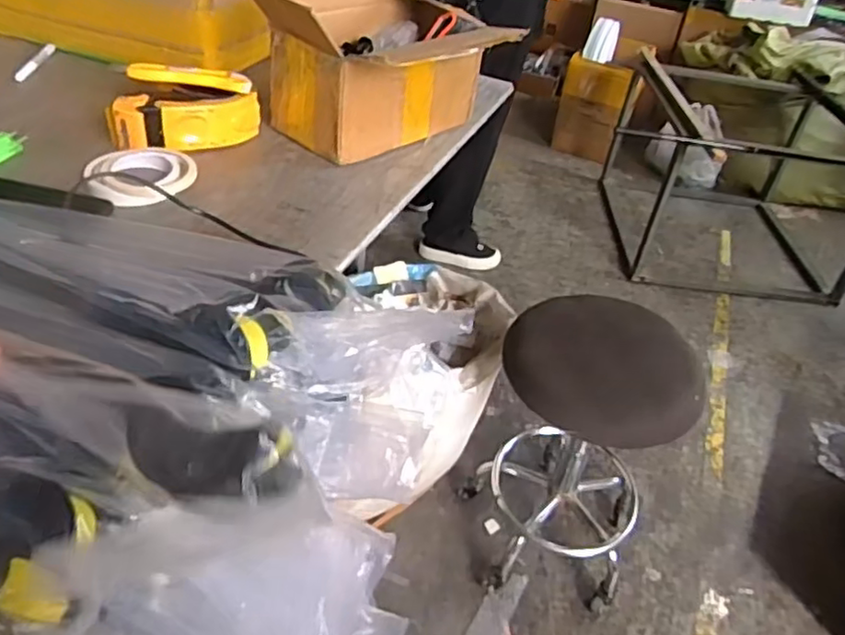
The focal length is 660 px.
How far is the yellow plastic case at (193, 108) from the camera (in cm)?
80.6
